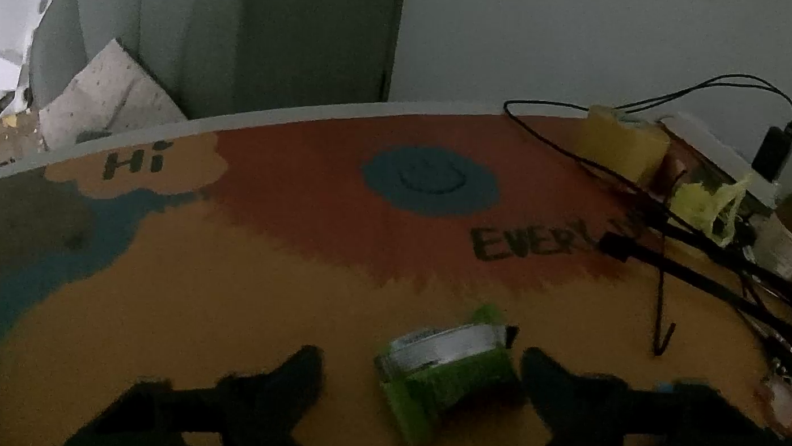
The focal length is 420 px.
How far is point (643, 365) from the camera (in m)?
0.187
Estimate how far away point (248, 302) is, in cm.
17.9
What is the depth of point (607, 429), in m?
0.075
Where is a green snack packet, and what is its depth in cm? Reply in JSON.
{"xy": [447, 374], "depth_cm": 14.0}
